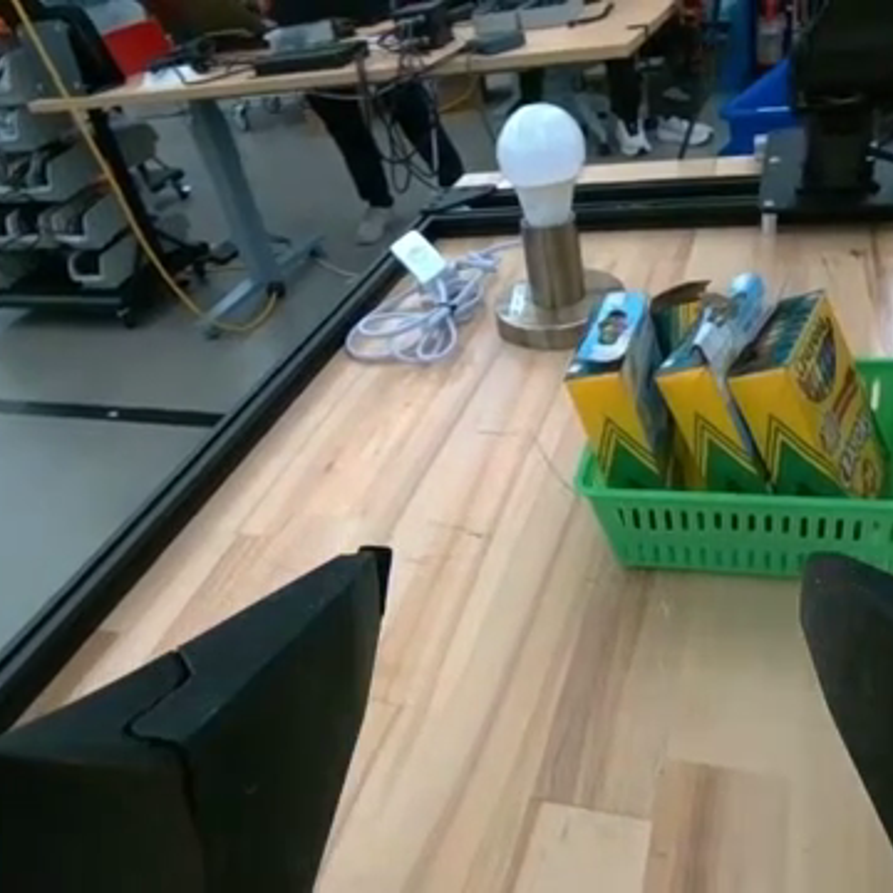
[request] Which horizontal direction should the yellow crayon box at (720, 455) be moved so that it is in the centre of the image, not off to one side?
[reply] Left
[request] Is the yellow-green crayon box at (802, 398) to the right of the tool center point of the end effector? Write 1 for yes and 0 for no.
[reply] 1
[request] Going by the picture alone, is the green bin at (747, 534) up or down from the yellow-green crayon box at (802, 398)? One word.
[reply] Down
